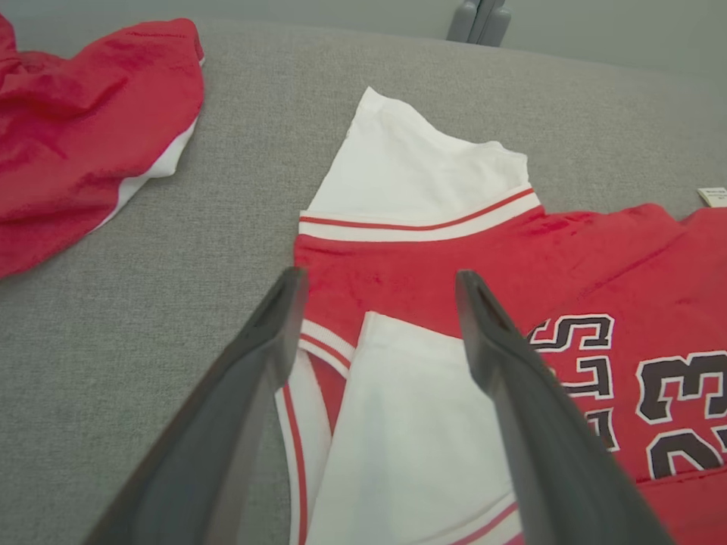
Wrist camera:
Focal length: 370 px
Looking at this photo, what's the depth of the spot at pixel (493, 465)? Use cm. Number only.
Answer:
19
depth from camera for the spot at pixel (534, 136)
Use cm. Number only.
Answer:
31
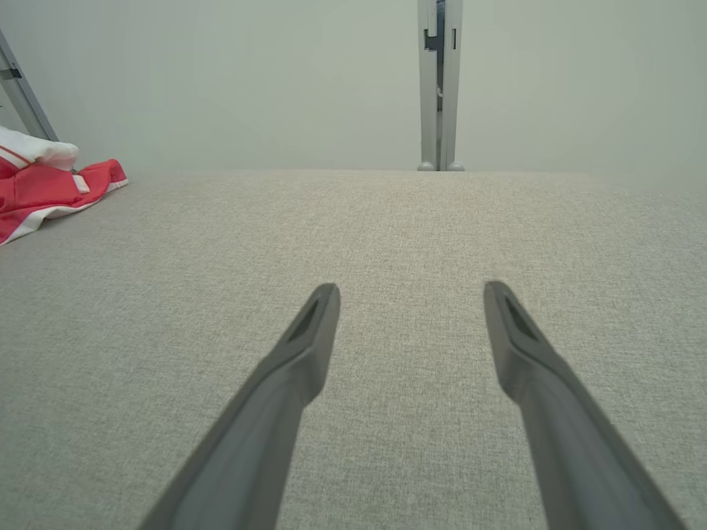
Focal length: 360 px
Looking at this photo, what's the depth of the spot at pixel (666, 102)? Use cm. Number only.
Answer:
62
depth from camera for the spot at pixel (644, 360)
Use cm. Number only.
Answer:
20
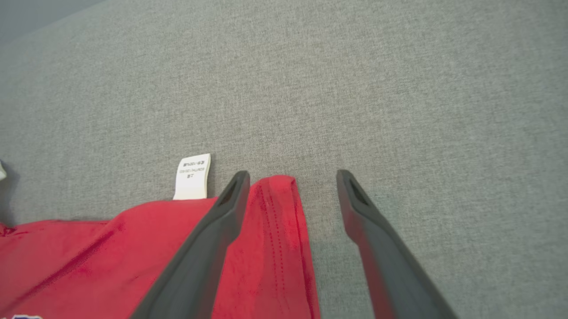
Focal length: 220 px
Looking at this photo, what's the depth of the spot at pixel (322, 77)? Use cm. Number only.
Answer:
16
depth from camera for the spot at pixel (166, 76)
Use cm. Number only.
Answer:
18
